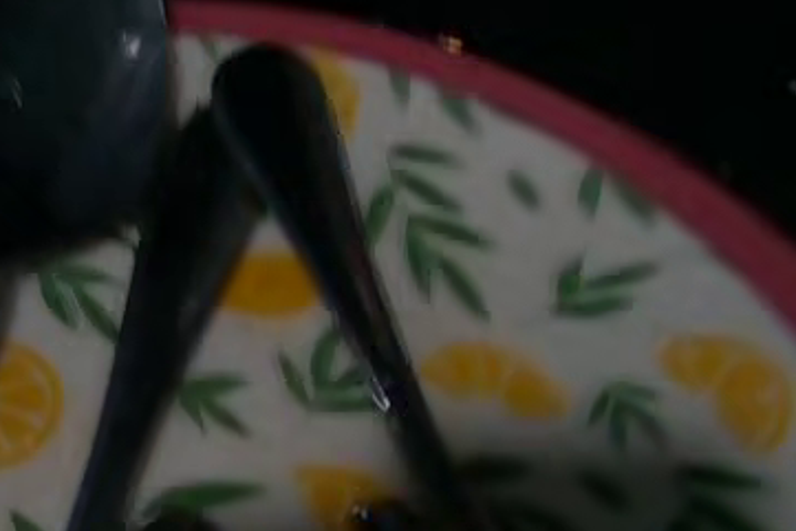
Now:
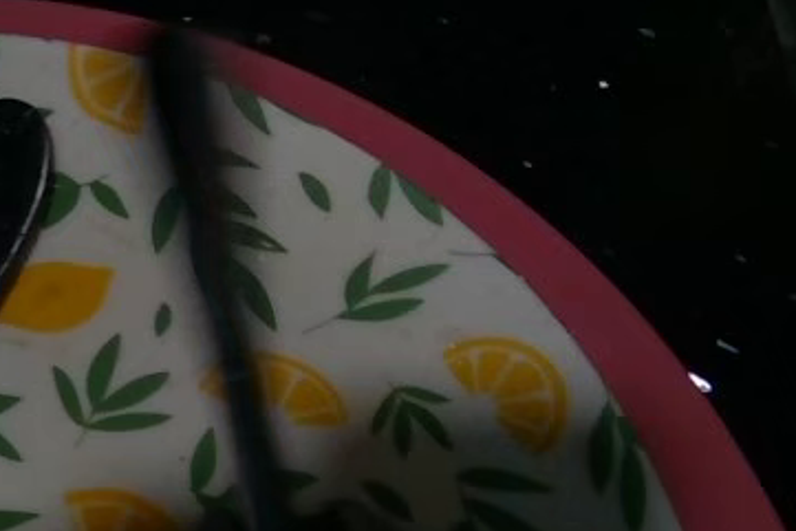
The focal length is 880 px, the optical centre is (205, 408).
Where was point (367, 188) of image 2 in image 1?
[577, 186]
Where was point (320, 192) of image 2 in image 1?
[530, 190]
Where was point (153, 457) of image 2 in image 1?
[374, 438]
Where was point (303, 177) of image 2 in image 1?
[512, 175]
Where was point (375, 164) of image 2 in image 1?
[586, 162]
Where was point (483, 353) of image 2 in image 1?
[701, 351]
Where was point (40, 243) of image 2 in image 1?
[262, 233]
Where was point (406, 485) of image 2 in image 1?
[625, 478]
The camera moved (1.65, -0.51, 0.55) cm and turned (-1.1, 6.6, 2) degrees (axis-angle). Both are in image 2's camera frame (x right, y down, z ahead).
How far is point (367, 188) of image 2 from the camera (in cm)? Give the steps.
In image 1: (577, 186)
Lens distortion: small
Without the rotation = (577, 186) rotated by (1.1, -6.6, -2) degrees = (456, 166)
Parallax in x = 456 − 367 = 89 px
Pixels from centre = 456 − 205 = 251 px
Depth = (focal length × move right − pixels from centre × move ahead) ÷ parallax = (880 × 1.65 − 251 × 0.55) ÷ 89 = (1452 − 138.05) ÷ 89 = 1313.95 ÷ 89 = 14.8 cm
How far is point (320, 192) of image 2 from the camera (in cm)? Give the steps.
In image 1: (530, 190)
Lens distortion: small
Without the rotation = (530, 190) rotated by (1.1, -6.6, -2) degrees = (413, 171)
Parallax in x = 413 − 320 = 93 px
Pixels from centre = 413 − 205 = 208 px
Depth = (focal length × move right − pixels from centre × move ahead) ÷ parallax = (880 × 1.65 − 208 × 0.55) ÷ 93 = (1452 − 114.4) ÷ 93 = 1337.6 ÷ 93 = 14.4 cm
